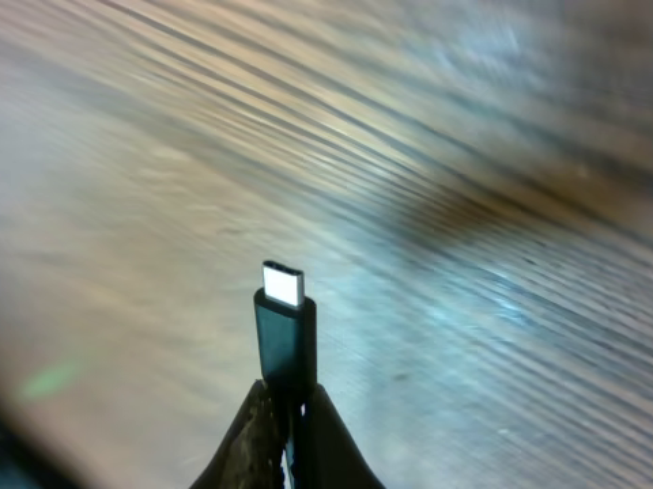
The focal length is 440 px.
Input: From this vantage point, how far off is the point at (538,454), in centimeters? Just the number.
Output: 12.5
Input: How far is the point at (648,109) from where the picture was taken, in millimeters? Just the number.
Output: 83
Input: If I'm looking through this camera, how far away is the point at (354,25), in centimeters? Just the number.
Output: 9.8
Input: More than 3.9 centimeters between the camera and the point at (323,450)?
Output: yep
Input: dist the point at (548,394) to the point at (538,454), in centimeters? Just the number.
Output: 2.2
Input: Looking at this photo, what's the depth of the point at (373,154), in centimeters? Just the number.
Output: 10.9
